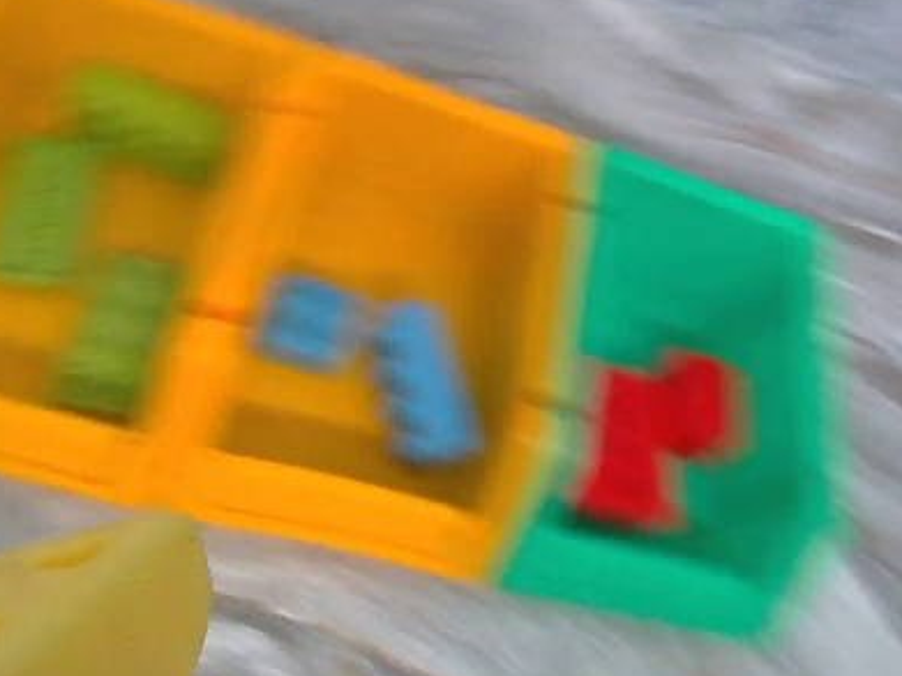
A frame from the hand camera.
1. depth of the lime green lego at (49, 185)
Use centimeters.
35.5 centimeters
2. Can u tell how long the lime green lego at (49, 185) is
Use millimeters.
59 millimeters
